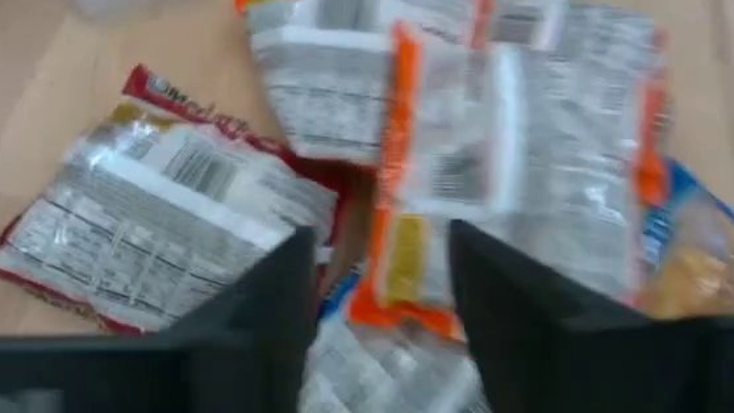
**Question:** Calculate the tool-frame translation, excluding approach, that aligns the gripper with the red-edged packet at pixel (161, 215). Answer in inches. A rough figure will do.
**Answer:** 3 inches left; 1 inch down.

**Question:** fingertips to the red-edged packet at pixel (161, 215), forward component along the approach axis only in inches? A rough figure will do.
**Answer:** 3 inches.

